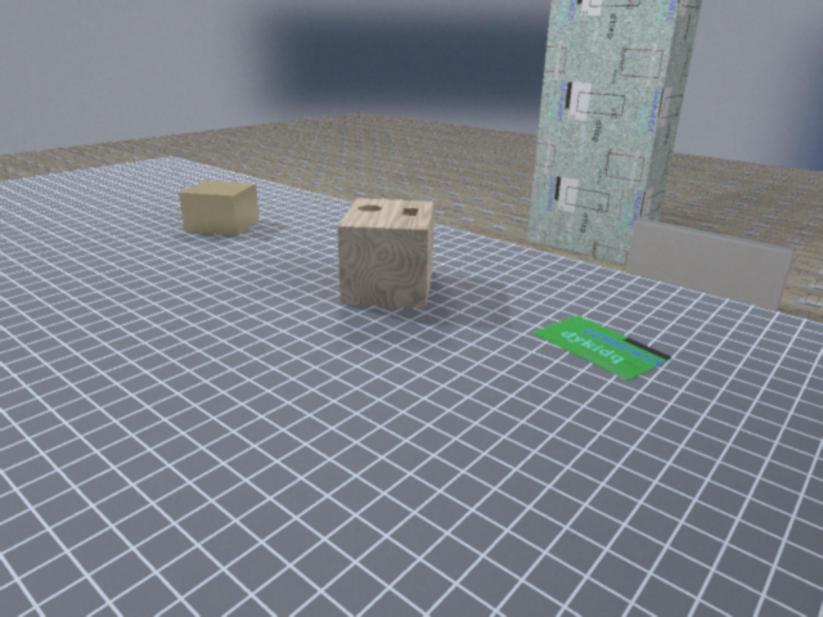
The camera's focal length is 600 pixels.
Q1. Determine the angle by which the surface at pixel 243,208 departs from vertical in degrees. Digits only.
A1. 0

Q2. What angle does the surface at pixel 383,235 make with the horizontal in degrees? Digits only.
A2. 90

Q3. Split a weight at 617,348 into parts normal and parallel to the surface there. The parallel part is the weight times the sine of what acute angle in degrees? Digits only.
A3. 0

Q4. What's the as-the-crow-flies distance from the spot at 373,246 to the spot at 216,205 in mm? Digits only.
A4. 262

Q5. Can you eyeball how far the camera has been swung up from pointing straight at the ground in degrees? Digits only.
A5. 65

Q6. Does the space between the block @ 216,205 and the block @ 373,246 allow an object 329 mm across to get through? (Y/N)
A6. N

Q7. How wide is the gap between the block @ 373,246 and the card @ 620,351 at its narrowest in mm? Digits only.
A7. 92

